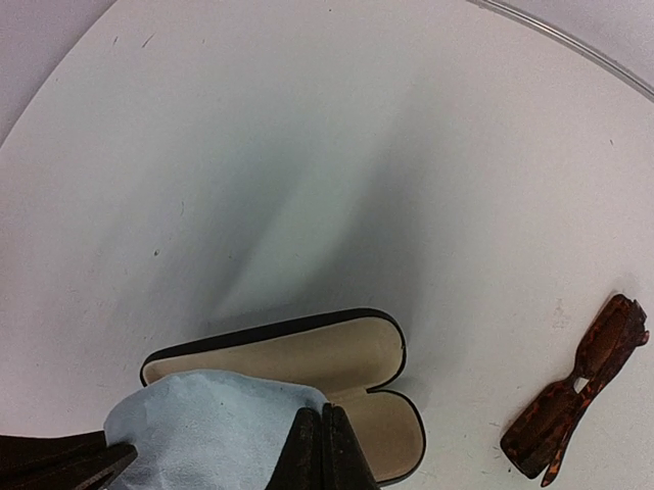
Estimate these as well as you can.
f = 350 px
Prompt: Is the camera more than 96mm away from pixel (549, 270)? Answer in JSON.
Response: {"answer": true}

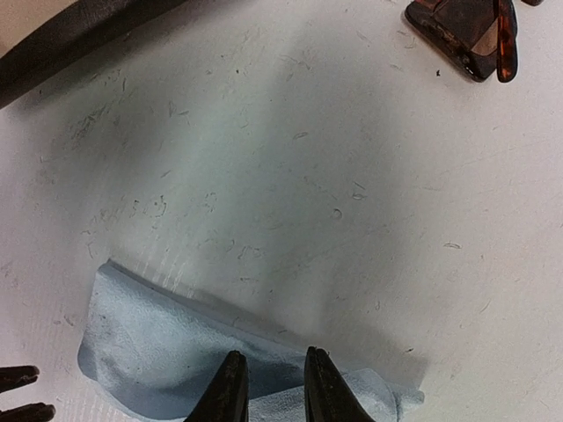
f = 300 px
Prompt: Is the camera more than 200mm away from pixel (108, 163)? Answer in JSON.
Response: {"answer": false}

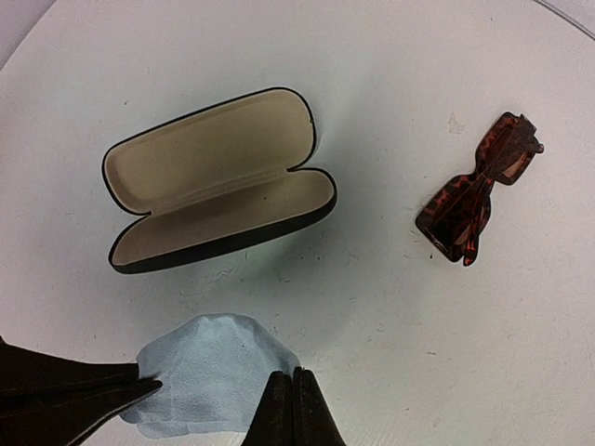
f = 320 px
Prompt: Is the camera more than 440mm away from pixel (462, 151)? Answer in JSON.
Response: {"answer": false}

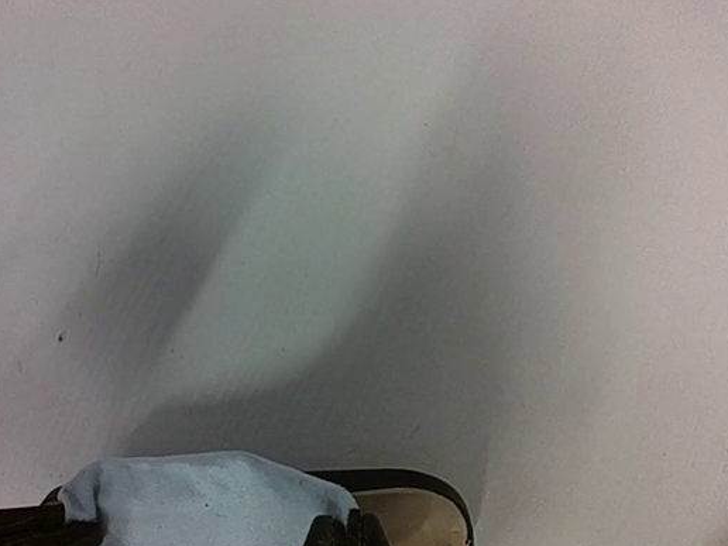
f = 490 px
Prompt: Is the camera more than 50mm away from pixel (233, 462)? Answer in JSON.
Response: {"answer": true}

